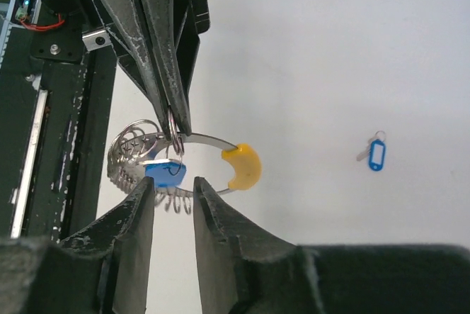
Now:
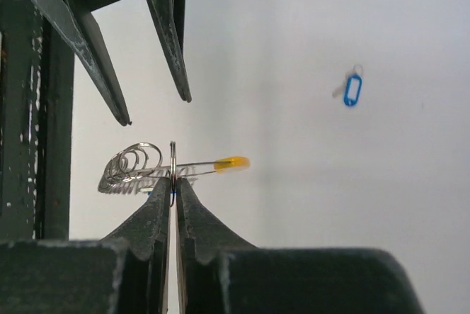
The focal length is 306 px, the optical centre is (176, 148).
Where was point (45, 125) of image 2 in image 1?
[76, 176]
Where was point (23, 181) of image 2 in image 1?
[48, 229]
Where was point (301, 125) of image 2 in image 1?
[326, 188]
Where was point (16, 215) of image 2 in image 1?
hidden
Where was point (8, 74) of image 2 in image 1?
[48, 127]
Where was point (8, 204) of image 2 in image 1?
hidden
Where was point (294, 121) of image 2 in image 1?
[319, 183]
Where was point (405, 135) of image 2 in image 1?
[439, 202]
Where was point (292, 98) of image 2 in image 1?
[316, 161]
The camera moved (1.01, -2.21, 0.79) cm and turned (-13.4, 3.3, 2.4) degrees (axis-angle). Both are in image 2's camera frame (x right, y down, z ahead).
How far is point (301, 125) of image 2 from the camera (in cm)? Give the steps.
In image 1: (326, 188)
Lens distortion: small
Corrected for the turn = (326, 188) rotated by (13.4, -3.3, -2.4) degrees = (305, 110)
Shift in y = 110 - 125 = -15 px
Pixels from centre = 110 - 148 = -38 px
Depth = (focal length · move down - pixels from centre · move ahead) / shift = (306 · (-2.21) - (-38) · 0.79) / (-15) = (-676.26 - (-30.02)) / (-15) = -646.24 / (-15) = 43.1 cm
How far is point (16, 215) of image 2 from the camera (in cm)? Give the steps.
In image 1: hidden, so can't triangulate
Depth by eye ≈ 37.1 cm
